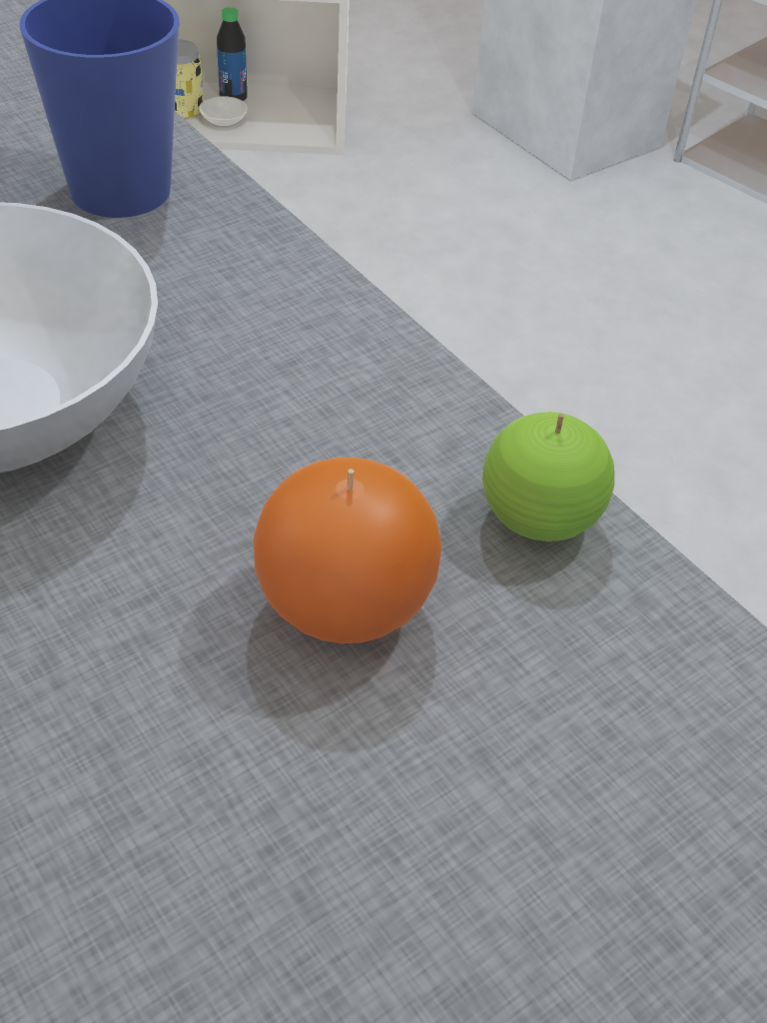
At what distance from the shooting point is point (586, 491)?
1.774ft

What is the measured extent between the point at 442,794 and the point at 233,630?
12.0cm

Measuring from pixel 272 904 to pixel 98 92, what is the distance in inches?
18.30

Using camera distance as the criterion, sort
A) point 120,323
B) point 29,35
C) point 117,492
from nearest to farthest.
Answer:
point 117,492 < point 120,323 < point 29,35

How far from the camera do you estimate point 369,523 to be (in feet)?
1.579

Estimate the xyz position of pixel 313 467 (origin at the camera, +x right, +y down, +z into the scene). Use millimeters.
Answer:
(-30, -19, 507)

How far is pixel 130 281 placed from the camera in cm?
62.1

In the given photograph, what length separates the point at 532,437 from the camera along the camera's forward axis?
1.791 ft

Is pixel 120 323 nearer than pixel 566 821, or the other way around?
pixel 566 821

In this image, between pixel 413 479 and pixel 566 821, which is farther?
pixel 413 479

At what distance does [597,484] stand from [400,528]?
0.109 m

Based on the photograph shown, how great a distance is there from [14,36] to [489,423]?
53.8cm

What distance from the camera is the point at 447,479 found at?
0.604 m

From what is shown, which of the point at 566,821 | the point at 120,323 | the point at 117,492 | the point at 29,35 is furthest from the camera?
the point at 29,35

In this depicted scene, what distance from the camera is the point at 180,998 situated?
418 millimetres

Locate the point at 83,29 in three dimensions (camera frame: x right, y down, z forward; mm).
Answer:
(-183, -294, 730)

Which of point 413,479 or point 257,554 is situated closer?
point 257,554

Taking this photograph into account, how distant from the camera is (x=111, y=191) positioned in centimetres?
73.3

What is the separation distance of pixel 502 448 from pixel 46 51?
35.0 centimetres

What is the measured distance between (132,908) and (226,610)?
143 mm

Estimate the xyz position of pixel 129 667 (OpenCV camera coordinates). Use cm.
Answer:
(-10.9, 6.7, 51.4)

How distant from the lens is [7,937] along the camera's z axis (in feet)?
1.411

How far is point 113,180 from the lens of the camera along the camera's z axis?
0.727 m
